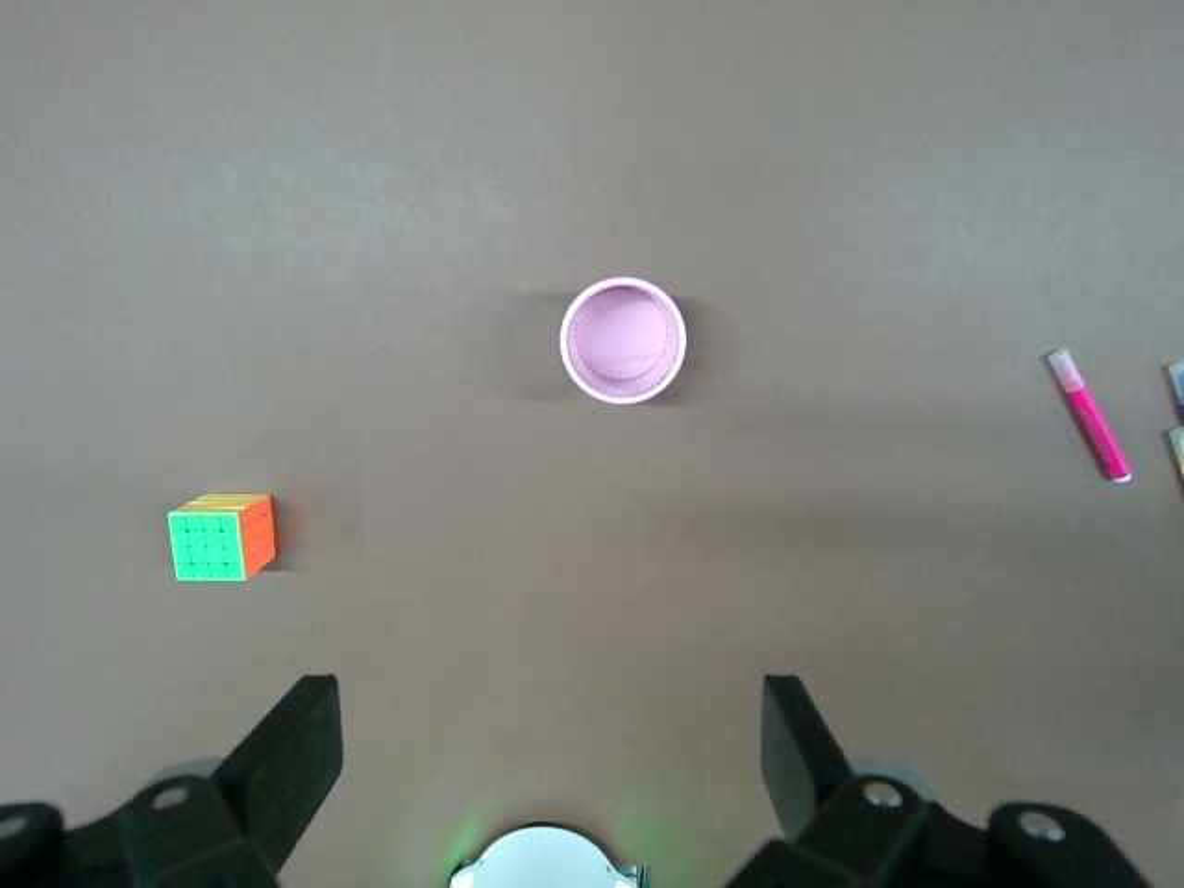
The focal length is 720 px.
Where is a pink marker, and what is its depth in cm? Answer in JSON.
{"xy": [1090, 417], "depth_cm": 61.0}
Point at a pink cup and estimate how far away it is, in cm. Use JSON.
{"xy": [624, 343], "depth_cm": 60.4}
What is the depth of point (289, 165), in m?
0.580
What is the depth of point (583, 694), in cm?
67.8
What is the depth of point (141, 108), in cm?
57.2
